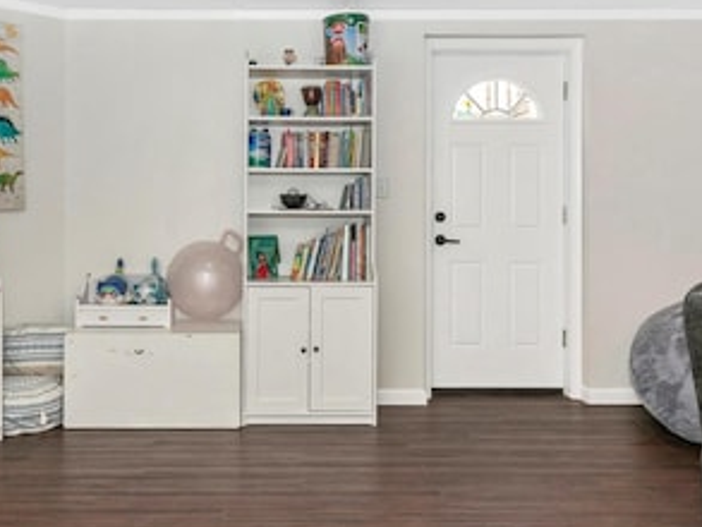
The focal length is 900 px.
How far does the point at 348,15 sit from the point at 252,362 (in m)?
1.95

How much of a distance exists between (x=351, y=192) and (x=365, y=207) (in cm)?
14

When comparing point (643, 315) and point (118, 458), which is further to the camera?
point (643, 315)

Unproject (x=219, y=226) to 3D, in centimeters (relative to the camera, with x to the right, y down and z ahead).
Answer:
(-77, -22, 513)

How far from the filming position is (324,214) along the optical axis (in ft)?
16.2

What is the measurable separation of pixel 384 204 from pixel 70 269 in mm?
1845

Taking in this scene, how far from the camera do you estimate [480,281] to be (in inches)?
219

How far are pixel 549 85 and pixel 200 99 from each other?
2.10 meters

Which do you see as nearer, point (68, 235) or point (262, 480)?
point (262, 480)

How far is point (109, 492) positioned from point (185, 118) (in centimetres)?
232

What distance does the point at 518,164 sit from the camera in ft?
18.2

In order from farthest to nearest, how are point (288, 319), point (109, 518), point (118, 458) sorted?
point (288, 319), point (118, 458), point (109, 518)

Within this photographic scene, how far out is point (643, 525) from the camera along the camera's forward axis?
341cm

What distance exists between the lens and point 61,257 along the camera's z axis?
502 cm

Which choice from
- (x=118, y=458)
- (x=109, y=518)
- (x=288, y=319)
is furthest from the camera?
(x=288, y=319)

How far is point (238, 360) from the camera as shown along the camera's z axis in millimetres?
4629

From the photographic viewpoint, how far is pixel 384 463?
13.4ft

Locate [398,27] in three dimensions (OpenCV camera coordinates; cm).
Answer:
(27, -136, 519)

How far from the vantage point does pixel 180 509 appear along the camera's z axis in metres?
3.39

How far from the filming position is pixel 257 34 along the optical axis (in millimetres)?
5076

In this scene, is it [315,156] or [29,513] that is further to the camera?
[315,156]

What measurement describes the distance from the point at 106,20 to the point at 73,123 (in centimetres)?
62

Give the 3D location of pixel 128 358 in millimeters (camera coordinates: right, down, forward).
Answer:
(-1151, 485, 4568)
